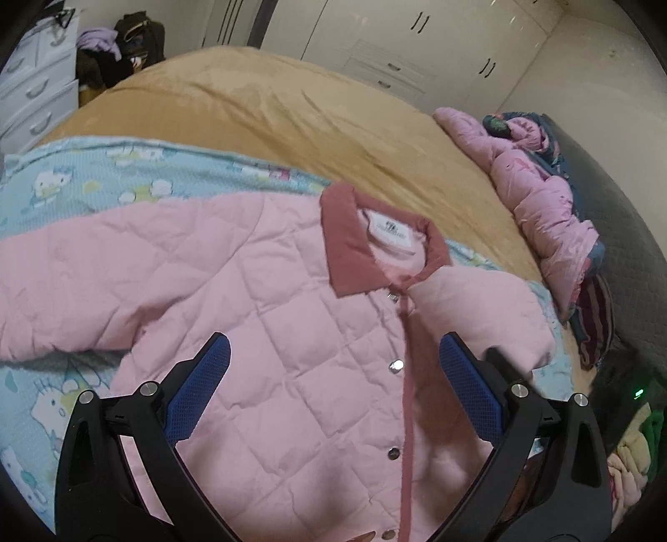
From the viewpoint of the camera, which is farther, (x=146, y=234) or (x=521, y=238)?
(x=521, y=238)

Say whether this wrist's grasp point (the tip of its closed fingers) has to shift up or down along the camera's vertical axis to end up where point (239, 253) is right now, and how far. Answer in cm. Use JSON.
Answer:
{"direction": "up", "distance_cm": 4.8}

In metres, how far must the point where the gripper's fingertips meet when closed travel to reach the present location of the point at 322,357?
0.126

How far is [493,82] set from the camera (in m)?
1.673

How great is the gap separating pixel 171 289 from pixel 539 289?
0.851m

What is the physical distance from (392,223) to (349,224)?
0.343ft

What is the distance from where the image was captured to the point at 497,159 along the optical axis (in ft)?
3.165

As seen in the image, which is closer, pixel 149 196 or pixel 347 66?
pixel 149 196

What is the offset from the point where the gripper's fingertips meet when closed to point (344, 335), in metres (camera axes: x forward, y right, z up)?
(0.135, 0.013, -0.039)

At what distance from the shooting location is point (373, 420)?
0.219 m

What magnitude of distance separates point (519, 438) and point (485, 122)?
1614 millimetres

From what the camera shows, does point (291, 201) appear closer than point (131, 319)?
No

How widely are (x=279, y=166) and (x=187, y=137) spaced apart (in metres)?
0.190

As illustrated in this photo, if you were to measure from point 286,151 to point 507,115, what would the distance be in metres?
1.476

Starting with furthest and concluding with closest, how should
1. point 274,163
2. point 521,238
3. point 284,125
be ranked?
point 521,238
point 284,125
point 274,163

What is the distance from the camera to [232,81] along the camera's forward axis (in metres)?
0.597

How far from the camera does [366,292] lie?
0.995 ft

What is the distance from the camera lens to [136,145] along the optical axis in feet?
1.014

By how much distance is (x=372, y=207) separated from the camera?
40.2 cm

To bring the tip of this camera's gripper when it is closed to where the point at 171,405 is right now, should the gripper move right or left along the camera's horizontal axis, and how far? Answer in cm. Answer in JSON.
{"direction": "left", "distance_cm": 4.9}

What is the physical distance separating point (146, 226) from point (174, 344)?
127mm

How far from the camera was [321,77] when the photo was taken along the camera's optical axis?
95.0 cm

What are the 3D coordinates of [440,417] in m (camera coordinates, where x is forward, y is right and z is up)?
(0.242, 0.125, -0.176)

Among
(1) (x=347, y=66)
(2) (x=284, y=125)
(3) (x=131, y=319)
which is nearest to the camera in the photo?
(3) (x=131, y=319)

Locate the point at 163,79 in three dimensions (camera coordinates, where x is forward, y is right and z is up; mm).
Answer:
(473, -495, 543)

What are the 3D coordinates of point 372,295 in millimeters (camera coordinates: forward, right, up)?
(305, 48, -36)

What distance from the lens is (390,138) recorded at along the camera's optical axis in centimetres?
73.2
